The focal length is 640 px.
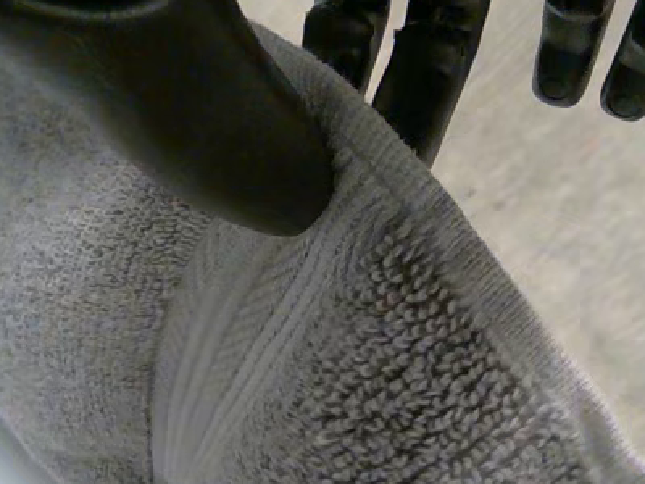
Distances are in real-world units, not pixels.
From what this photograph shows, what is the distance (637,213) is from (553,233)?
0.293 feet

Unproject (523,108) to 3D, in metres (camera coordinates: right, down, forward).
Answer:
(0.229, -0.151, 0.718)

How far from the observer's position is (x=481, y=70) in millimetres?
749

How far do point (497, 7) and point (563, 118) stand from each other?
158 mm

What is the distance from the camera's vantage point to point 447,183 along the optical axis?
77.2cm

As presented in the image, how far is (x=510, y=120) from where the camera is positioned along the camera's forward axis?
2.382 feet

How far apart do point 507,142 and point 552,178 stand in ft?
0.23

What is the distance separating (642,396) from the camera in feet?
2.05

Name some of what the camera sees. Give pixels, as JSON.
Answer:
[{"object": "towel", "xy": [342, 450]}]

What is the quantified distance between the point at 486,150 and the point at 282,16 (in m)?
0.38

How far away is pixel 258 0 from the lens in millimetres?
958

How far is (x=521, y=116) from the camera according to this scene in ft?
2.36

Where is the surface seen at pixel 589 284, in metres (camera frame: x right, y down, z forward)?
(0.288, 0.046, 0.664)

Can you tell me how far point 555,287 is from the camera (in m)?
0.69

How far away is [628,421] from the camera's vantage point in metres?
0.63
